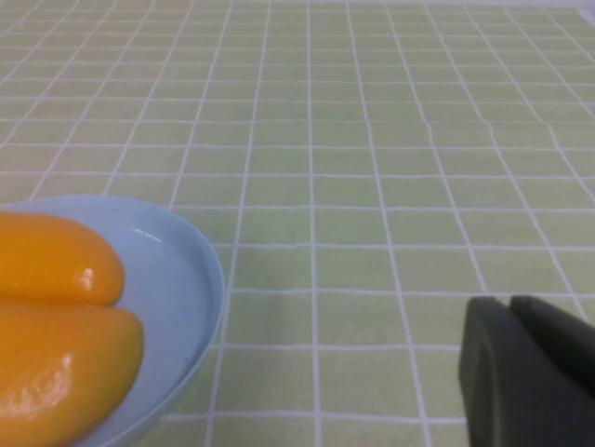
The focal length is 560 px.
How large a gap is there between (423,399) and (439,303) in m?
0.07

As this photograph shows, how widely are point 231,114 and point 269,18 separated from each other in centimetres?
27.0

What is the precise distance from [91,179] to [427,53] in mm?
400

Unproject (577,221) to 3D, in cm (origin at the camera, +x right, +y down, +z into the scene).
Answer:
(19.6, -1.0, 39.6)

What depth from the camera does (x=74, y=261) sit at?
0.917 ft

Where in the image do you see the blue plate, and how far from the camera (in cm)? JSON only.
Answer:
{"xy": [187, 280], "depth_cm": 34.1}

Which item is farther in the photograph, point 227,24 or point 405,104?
point 227,24

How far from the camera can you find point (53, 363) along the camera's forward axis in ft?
0.77

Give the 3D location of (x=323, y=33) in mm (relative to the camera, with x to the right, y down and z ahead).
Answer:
(34, -246, 689)

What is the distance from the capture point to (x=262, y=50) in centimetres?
64.6

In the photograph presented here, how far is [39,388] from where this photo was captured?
0.755 ft

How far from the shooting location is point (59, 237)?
0.929 ft

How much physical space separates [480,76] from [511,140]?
0.437ft

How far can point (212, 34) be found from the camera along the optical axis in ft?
2.24

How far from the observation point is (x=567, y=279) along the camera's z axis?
0.35 metres

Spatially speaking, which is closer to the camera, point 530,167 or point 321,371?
point 321,371

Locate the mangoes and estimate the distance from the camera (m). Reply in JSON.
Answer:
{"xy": [51, 256], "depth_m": 0.276}

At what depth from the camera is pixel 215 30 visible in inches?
27.34

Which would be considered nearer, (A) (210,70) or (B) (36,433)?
(B) (36,433)
